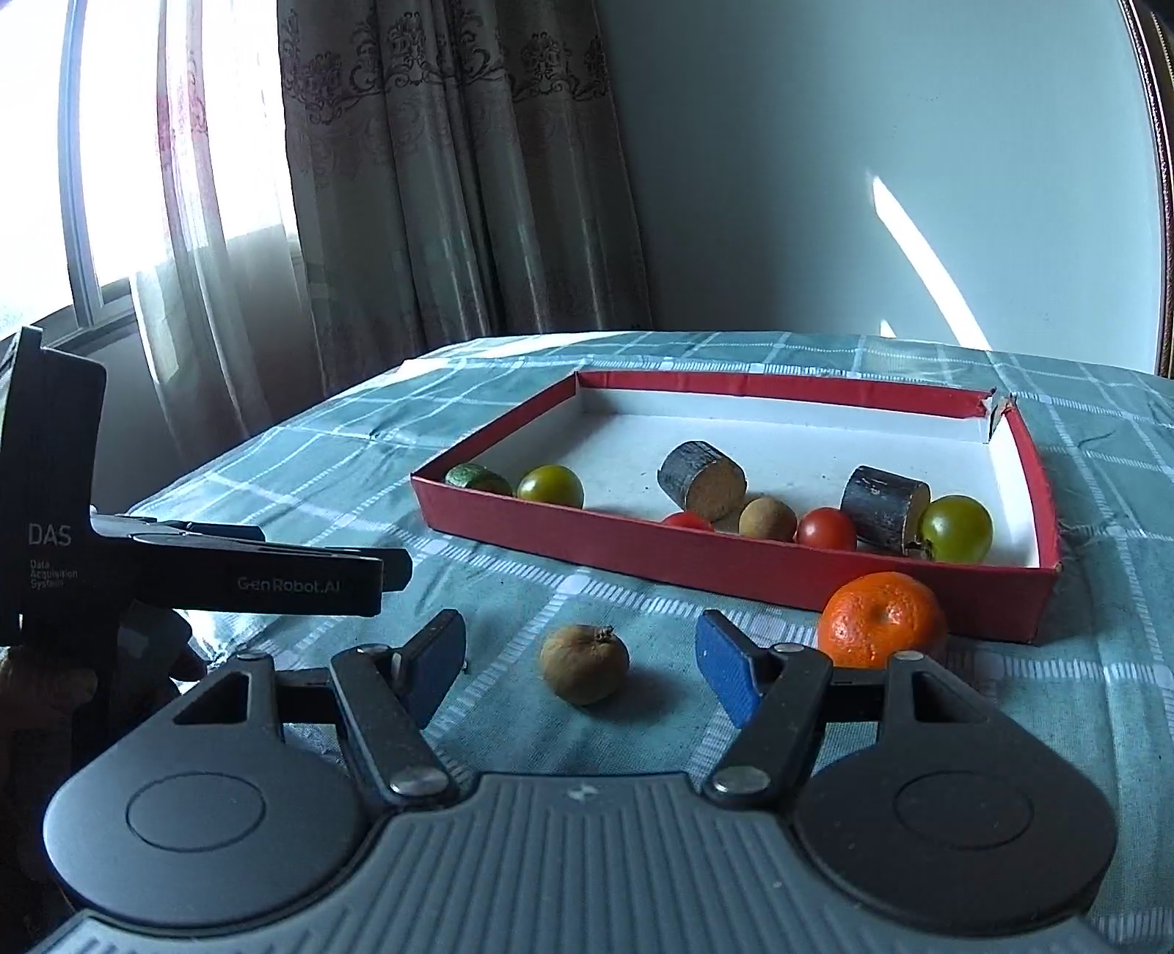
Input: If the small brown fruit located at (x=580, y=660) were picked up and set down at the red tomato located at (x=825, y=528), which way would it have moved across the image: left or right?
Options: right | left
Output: right
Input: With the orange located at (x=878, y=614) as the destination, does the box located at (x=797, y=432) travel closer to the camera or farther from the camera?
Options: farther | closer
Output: closer
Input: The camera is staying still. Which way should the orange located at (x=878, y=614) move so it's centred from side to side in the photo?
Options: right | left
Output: left
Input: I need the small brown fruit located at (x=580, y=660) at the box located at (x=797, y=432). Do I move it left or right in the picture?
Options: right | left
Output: right
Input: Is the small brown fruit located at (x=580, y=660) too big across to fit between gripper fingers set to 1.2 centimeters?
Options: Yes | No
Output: Yes
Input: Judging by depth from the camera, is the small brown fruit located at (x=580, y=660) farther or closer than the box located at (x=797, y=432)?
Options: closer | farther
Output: closer
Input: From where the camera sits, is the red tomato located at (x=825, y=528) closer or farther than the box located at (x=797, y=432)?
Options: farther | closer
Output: closer
